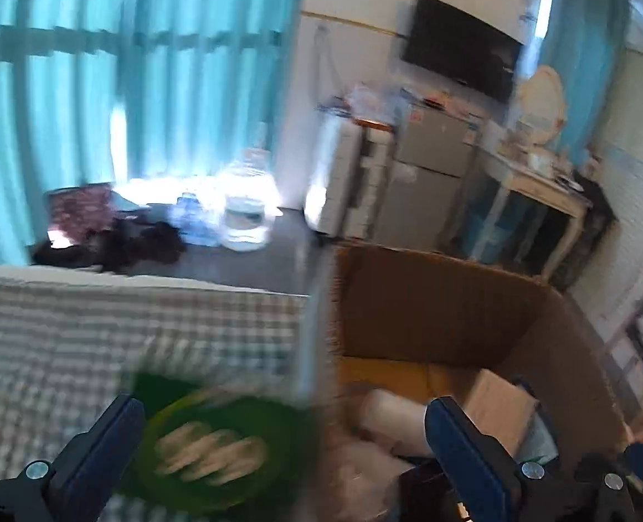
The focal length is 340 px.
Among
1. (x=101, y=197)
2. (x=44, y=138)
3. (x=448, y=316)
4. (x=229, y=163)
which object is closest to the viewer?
(x=448, y=316)

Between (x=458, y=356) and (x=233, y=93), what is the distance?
68.65 inches

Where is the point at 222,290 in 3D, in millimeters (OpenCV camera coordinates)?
(-120, 35, 401)

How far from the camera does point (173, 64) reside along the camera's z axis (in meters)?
1.49

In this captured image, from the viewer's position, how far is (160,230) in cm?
137.9

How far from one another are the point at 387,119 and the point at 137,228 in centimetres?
122.0

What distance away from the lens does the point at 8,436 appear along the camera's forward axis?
19.2 centimetres

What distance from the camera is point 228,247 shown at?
59.93 inches

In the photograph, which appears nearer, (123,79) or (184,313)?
(184,313)

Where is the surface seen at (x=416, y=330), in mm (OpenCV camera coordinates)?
(105, 74, 359)

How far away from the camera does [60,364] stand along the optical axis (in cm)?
27.6

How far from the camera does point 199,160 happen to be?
1.82 metres

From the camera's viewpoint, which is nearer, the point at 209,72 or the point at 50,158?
the point at 50,158

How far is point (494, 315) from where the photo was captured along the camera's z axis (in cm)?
35.9

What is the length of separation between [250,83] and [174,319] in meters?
1.66

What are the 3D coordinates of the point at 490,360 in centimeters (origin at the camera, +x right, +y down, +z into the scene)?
(23.3, 12.6, 40.7)

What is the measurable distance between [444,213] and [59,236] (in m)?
1.86

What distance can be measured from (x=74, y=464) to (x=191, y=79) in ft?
6.35

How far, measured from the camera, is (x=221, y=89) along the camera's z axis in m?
1.63

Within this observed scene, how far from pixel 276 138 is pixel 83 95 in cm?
103.2

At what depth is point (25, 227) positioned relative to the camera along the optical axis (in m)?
0.90

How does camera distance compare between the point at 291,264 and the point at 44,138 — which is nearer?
the point at 44,138

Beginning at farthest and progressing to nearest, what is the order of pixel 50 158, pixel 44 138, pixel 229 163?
pixel 229 163 > pixel 50 158 > pixel 44 138
